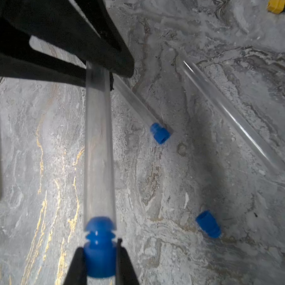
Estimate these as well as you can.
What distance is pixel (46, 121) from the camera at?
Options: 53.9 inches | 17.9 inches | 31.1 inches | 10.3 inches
10.3 inches
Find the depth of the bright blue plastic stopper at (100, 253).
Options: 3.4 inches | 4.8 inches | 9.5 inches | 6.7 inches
3.4 inches
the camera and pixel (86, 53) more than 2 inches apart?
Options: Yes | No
Yes
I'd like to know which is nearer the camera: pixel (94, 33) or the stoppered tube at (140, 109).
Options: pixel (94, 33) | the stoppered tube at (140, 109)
pixel (94, 33)
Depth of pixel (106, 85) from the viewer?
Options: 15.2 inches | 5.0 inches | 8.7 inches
5.0 inches
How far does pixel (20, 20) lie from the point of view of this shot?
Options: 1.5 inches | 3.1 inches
3.1 inches
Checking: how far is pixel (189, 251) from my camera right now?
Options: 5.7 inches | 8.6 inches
8.6 inches
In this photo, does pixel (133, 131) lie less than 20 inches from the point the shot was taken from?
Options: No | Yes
Yes
